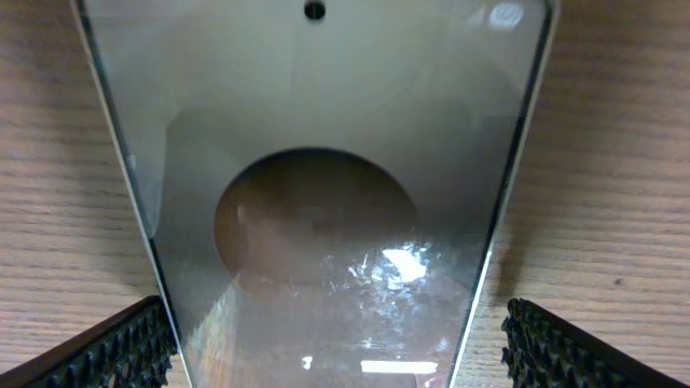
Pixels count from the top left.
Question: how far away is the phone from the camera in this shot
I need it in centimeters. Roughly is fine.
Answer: Approx. 7 centimetres.

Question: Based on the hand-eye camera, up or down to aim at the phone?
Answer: Up.

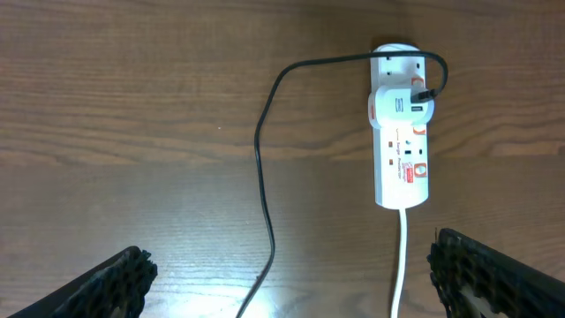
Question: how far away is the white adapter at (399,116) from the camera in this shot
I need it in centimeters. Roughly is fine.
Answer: Approx. 33 centimetres.

